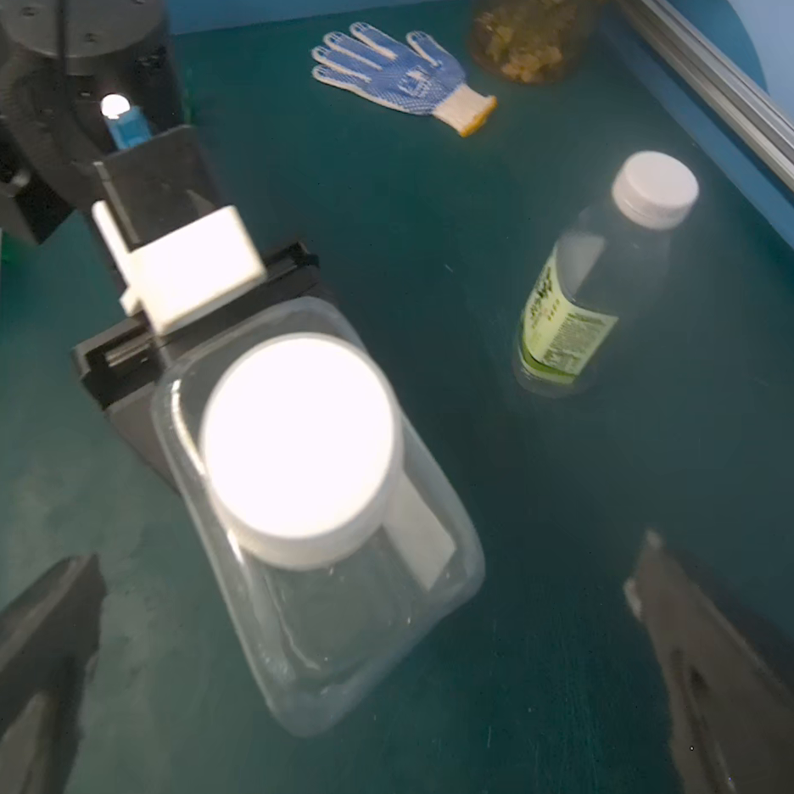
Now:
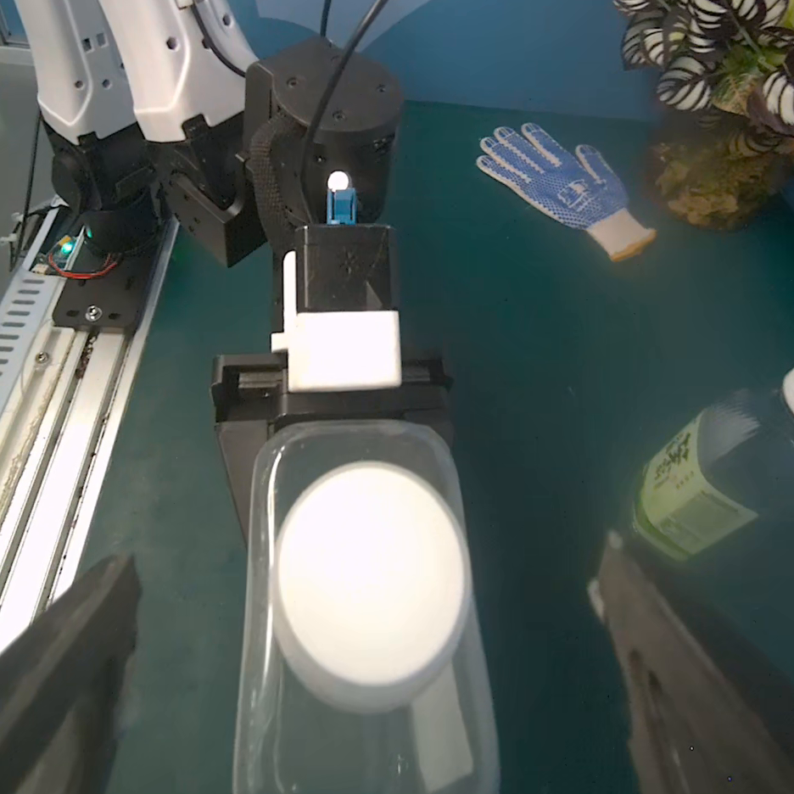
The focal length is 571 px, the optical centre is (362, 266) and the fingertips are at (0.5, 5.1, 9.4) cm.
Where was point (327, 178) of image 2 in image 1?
[99, 107]
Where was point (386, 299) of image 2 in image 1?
[215, 198]
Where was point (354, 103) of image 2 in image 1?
[105, 22]
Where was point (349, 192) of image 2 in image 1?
[133, 113]
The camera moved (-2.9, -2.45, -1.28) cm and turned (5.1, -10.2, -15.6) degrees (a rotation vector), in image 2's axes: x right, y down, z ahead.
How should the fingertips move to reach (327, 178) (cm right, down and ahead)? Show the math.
Same point in image 1: (99, 107)
Lens distortion: small
Corrected for the turn = (99, 107) rotated by (-5.1, 10.2, 15.6) degrees = (258, 121)
Disparity in x = 258 - 327 = -69 px
Pixels from centre = 258 - 362 = -104 px
Depth = (focal length * move right - pixels from centre * move ahead) / disparity = (571 * (-2.9) - (-104) * (-1.28)) / (-69) = (-1655.9 - 133.12) / (-69) = -1789.02 / (-69) = 25.9 cm
Right of the camera ≈ -1.6 cm
Down from the camera ≈ -3.7 cm
From the fingertips = (right, down, depth) - fingertips = (-1.6, -3.7, 25.9) - (0.5, 5.1, 9.4) = (-2.1, -8.8, 16.5) cm
Between the fingers? no
